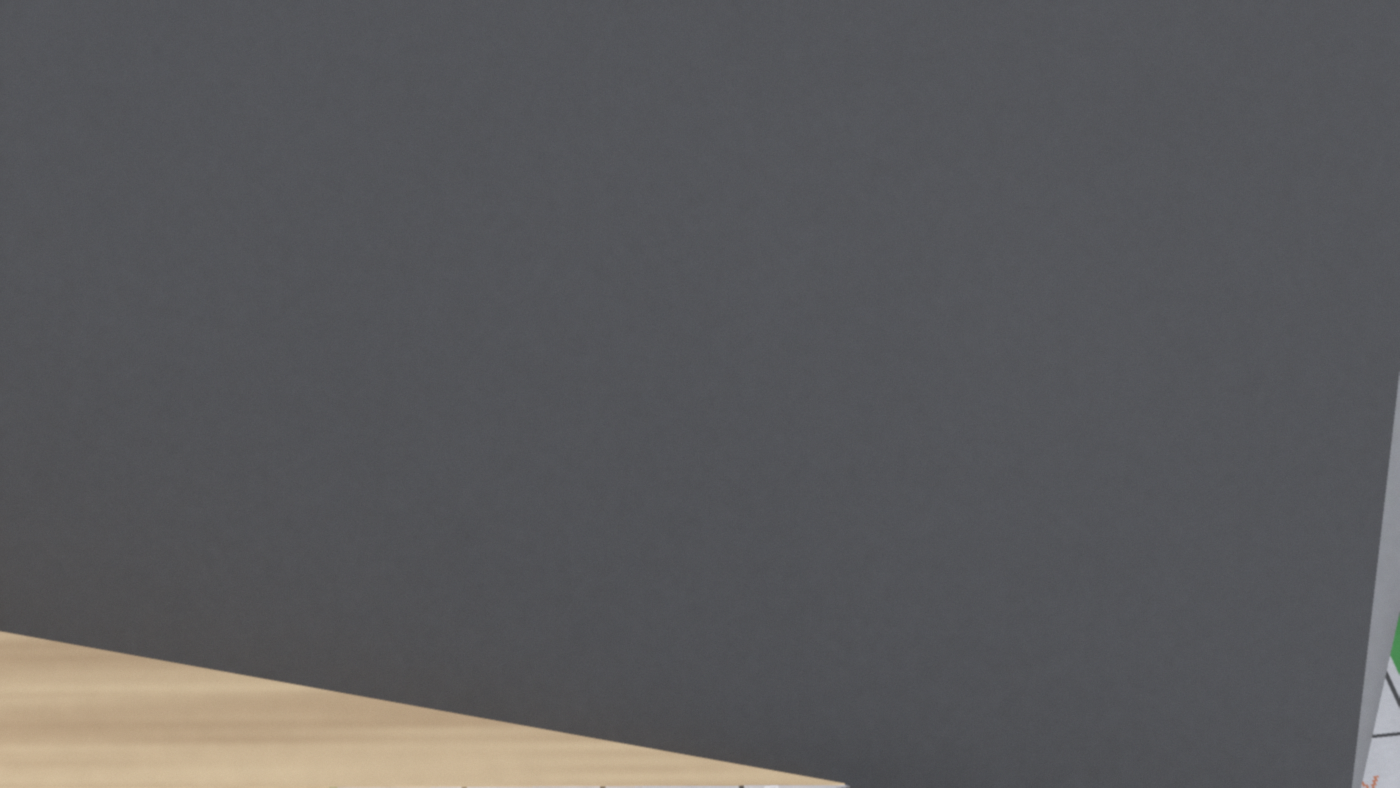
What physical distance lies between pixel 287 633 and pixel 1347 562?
150 millimetres

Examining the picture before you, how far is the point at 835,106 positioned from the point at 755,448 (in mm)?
53

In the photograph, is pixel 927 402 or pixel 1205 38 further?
pixel 927 402

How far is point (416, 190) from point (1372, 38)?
123mm

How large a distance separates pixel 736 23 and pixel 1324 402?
0.084 metres

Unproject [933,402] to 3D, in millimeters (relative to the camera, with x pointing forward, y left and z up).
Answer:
(455, -29, -1)

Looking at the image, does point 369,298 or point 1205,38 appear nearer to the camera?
point 1205,38

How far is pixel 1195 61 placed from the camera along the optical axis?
0.418 metres

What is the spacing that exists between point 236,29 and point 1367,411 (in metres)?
0.147

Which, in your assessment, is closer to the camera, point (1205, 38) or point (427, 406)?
point (1205, 38)

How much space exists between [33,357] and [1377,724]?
19.1cm

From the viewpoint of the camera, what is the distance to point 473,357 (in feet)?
1.547

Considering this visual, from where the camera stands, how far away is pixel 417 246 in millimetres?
464

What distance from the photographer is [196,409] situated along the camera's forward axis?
49.0 centimetres

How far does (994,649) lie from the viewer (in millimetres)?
474

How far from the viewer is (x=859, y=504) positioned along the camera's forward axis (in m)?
0.467

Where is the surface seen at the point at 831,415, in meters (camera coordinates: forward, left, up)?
(0.460, -0.017, -0.003)

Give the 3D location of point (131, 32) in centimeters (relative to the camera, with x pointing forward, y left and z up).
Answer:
(45.8, 7.2, 4.5)

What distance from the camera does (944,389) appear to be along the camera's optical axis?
0.453 meters

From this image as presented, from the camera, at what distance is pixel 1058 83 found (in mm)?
424

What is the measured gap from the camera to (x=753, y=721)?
19.38 inches
